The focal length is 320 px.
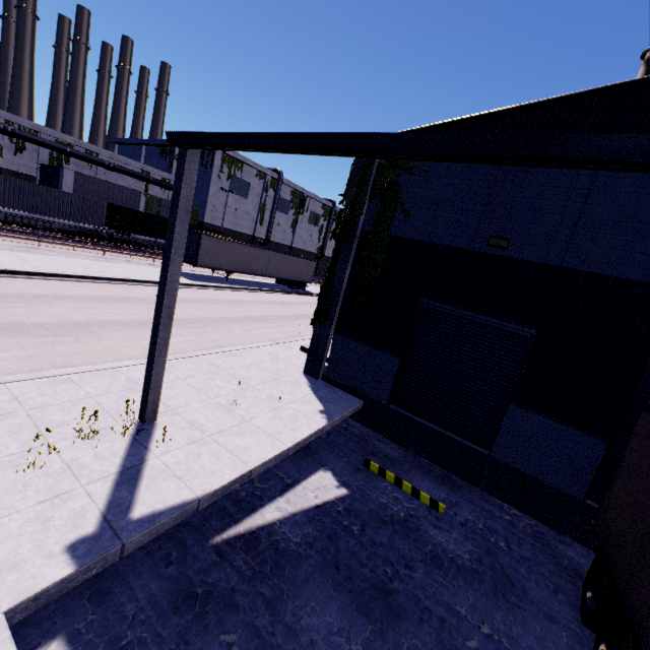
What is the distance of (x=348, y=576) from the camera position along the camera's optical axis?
528 cm

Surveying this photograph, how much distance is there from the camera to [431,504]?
779 centimetres

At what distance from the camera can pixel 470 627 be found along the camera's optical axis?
5027 mm

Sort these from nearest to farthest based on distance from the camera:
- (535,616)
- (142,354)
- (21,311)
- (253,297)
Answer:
(535,616) → (142,354) → (21,311) → (253,297)

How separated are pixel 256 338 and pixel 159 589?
11.3m

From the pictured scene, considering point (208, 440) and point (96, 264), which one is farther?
point (96, 264)

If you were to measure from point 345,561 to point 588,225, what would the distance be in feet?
28.0

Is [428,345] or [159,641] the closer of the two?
[159,641]

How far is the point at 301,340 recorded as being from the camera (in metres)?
15.8

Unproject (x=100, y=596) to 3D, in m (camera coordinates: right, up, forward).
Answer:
(-2.76, -3.33, 3.98)

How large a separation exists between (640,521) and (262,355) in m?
10.4

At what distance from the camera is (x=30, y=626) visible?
11.6 ft

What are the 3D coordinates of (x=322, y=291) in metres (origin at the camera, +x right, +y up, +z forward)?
(-0.09, 1.11, 10.95)

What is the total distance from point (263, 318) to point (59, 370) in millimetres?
12383

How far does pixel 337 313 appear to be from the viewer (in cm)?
1088

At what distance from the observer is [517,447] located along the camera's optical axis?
26.7 ft

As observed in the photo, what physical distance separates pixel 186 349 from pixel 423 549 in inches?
369

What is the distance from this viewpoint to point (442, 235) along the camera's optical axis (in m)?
9.02

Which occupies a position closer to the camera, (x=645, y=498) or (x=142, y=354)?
(x=645, y=498)

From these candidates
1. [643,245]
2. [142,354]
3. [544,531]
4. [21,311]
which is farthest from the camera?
[21,311]

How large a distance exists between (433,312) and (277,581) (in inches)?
287

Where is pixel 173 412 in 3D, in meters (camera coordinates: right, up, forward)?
(-3.35, -1.94, 7.16)

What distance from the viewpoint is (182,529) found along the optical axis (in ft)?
17.1
